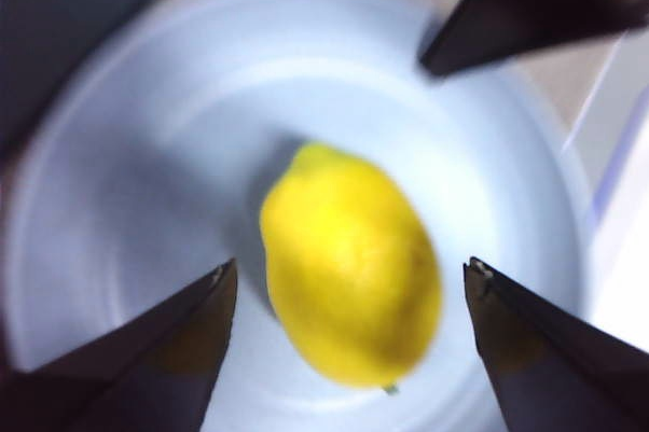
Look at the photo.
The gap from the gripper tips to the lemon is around 2.7 centimeters.
